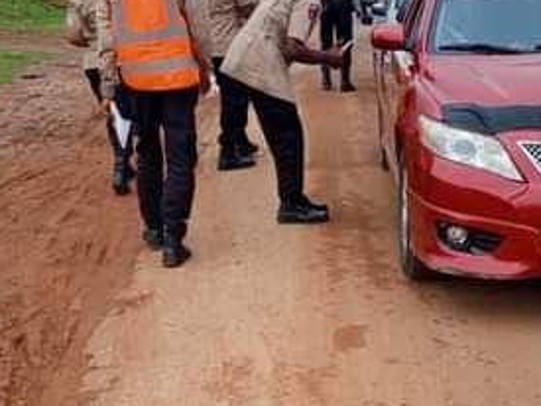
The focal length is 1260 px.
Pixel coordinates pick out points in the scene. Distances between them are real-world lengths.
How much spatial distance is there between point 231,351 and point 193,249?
6.26 feet

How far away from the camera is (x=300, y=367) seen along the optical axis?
495 cm

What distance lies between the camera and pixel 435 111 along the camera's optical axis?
220 inches

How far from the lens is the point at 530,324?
5.37m

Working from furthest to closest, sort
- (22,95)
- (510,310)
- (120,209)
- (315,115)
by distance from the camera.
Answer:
1. (22,95)
2. (315,115)
3. (120,209)
4. (510,310)

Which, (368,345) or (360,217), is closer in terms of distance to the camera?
(368,345)

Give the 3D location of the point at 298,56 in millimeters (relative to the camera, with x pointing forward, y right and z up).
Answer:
(7442, 164, 868)

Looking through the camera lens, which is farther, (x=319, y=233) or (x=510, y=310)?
(x=319, y=233)

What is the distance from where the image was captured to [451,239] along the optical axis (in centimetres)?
545

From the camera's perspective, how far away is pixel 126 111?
8156 millimetres

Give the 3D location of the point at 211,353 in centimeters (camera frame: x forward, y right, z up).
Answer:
(518, -24, -61)

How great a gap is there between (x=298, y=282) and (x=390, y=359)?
4.21ft

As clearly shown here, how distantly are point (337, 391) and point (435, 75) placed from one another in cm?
198

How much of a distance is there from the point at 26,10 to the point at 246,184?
81.9 feet

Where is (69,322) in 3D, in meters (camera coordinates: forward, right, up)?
(5.73, -0.90, -0.53)

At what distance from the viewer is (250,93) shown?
7615 millimetres

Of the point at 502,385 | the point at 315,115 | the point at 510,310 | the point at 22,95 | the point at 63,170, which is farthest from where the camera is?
the point at 22,95

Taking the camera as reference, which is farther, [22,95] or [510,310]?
[22,95]

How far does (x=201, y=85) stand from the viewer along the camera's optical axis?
22.2 ft

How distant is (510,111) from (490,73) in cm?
58

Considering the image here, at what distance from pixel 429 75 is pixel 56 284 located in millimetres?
2129

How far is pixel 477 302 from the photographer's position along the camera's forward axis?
5.73 m

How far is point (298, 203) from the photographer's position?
7.63 m
